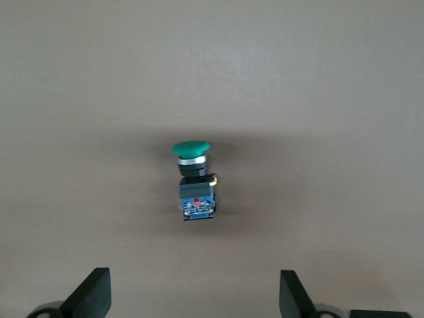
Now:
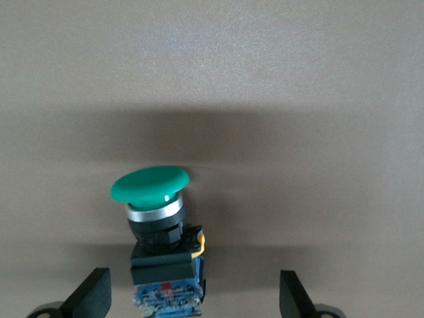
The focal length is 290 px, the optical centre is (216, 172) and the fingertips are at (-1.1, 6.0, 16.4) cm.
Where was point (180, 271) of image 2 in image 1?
[203, 191]
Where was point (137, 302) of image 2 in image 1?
[181, 209]
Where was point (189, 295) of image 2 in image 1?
[208, 206]
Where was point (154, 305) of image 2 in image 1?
[190, 211]
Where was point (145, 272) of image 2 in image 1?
[186, 192]
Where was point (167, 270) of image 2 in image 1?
[197, 190]
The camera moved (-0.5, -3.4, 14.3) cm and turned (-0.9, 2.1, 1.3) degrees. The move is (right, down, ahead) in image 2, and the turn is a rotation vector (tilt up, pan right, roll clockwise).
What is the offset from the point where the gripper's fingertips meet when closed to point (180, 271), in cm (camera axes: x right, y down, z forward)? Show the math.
In image 1: (203, 191)
Lens distortion: small
Without the rotation = (203, 191) rotated by (0.9, -2.1, -1.3) degrees = (193, 187)
Shift in y = 187 − 271 = -84 px
Pixels from centre = 187 − 172 = 15 px
Depth = (focal length × move down − pixels from centre × move ahead) ÷ shift = (290 × (-3.4) − 15 × 14.3) ÷ (-84) = (-986 − 214.5) ÷ (-84) = -1200.5 ÷ (-84) = 14.3 cm
Right of the camera = (x − centre x) × depth ÷ focal length = (180 − 216) × 14.3 ÷ 290 = -1.8 cm
Down from the camera = (y − centre y) × depth ÷ focal length = (271 − 172) × 14.3 ÷ 290 = 4.9 cm
From the fingertips = (right, down, depth) − fingertips = (-1.8, 4.9, 14.3) − (-1.1, 6.0, 16.4) = (-0.7, -1.1, -2.1) cm
Between the fingers? maybe
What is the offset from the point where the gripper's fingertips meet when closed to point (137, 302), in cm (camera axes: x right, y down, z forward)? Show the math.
In image 1: (181, 209)
Lens distortion: small
Without the rotation = (181, 209) rotated by (0.9, -2.1, -1.3) degrees = (171, 205)
Shift in y = 205 − 302 = -97 px
Pixels from centre = 205 − 172 = 33 px
Depth = (focal length × move down − pixels from centre × move ahead) ÷ shift = (290 × (-3.4) − 33 × 14.3) ÷ (-97) = (-986 − 471.9) ÷ (-97) = -1457.9 ÷ (-97) = 15.0 cm
Right of the camera ≈ -4.2 cm
Down from the camera ≈ 6.9 cm
From the fingertips = (right, down, depth) − fingertips = (-4.2, 6.9, 15.0) − (-1.1, 6.0, 16.4) = (-3.1, 0.9, -1.4) cm
Between the fingers? maybe
